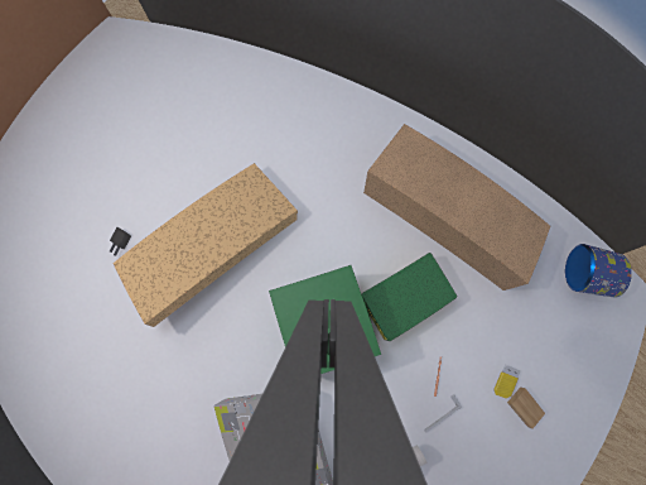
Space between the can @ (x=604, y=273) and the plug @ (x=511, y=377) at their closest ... 6 inches
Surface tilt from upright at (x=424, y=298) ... 90 deg
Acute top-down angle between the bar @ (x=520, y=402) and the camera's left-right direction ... 49 deg
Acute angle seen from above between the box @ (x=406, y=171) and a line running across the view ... 36 deg
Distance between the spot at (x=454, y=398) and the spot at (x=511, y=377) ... 4 inches
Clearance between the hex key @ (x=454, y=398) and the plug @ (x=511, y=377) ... 2 inches
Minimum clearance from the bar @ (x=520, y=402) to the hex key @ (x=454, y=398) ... 3 inches
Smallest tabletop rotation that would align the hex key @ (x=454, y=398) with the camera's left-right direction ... 32 deg
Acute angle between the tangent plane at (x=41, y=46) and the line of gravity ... 0 deg
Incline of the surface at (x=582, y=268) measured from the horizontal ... 90 deg
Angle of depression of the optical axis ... 74 deg
